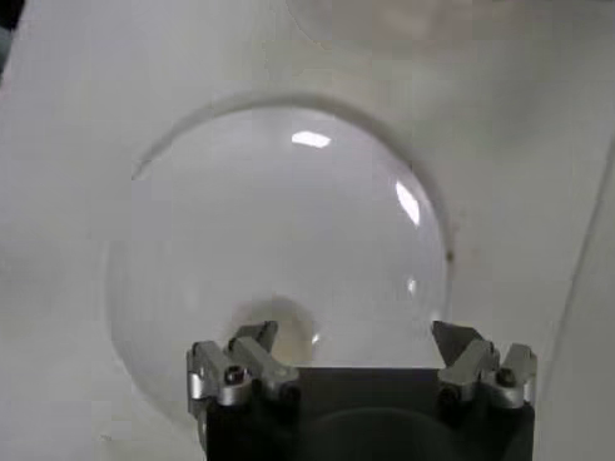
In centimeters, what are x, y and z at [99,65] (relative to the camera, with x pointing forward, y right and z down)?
(37.3, -18.2, -14.5)

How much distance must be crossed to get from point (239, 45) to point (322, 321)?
26.8 cm

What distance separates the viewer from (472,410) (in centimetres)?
13.7

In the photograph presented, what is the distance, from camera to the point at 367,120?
393mm

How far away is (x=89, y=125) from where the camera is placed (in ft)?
1.225

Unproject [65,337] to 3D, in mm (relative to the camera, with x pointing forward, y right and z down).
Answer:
(376, -213, 95)

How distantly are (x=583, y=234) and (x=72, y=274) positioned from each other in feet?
1.662

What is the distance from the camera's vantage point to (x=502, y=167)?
0.408 m

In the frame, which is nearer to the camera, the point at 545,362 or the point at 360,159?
the point at 360,159

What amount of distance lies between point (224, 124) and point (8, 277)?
230 millimetres

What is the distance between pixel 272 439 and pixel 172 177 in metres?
0.291

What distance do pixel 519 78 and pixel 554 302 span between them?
0.783 feet

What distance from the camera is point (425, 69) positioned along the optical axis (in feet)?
1.303

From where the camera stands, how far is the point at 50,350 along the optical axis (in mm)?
375

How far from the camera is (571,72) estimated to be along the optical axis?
0.411 metres

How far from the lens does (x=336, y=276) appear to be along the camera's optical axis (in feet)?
1.291

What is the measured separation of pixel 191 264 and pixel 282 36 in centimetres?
22.7

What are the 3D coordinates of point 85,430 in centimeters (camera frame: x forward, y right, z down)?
(38.0, -19.8, 18.0)

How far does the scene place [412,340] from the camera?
0.387 metres
